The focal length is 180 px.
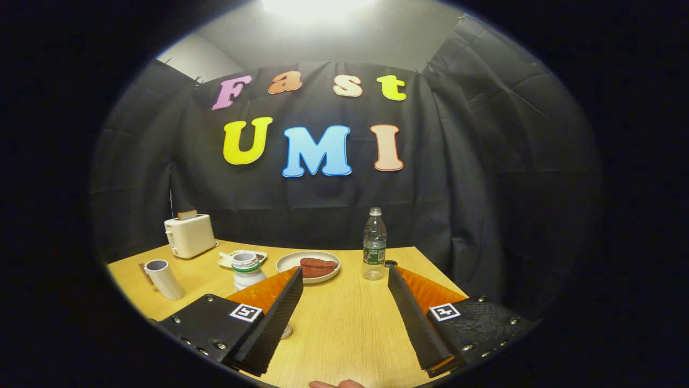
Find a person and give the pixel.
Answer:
[336, 384]

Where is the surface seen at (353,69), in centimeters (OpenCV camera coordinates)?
(4.3, -100.3, 85.3)

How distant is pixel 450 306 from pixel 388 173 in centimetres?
84.7

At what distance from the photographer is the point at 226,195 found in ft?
2.564

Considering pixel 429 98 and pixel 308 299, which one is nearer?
pixel 308 299

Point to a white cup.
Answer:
(163, 278)

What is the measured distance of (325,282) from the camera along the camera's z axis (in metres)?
0.432

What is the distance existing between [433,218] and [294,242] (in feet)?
2.370

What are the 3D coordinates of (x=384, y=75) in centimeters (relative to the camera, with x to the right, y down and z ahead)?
(25.0, -97.1, 87.5)

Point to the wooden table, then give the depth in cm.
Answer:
[344,328], 24.0 cm

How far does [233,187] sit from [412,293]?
953 mm

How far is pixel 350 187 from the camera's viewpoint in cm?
84.8

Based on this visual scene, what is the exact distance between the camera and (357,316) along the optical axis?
283 millimetres

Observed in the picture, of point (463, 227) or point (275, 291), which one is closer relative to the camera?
point (275, 291)

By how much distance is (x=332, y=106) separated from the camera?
840 millimetres

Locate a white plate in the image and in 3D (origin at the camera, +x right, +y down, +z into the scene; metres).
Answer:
(288,262), at (-0.192, 0.232, 0.526)

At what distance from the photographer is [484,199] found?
0.669 m

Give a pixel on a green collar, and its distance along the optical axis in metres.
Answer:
(247, 270), 0.171 metres

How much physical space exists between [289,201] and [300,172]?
167 millimetres

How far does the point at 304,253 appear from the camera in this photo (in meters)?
0.587

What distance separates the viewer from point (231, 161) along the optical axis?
783mm

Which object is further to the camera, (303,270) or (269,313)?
(303,270)

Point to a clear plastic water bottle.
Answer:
[374, 244]
